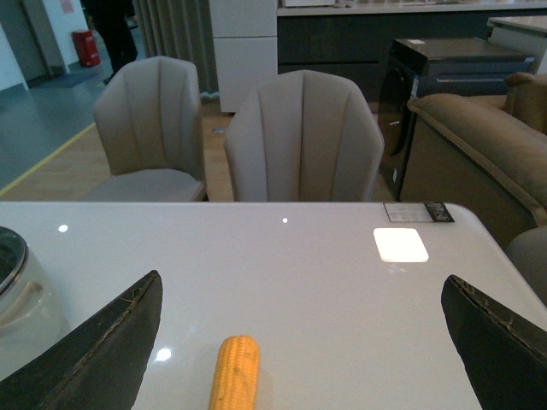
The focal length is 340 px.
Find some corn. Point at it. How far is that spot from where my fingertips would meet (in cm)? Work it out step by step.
Where the fingertips would meet: pixel (300, 285), depth ≈ 10.0 cm
Corn: pixel (235, 372), depth ≈ 37.2 cm
Ahead = object depth - fingertip depth = 37.2 - 10.0 = 27.2 cm
Right of the fingertips ≈ -5.0 cm
Down from the fingertips ≈ 15.7 cm
Straight-line distance = √(ahead² + right² + down²) = √(27.2² + (-5.0)² + 15.7²) = 31.8 cm
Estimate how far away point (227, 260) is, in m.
0.63
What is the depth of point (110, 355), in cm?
7.3
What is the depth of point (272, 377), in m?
0.42
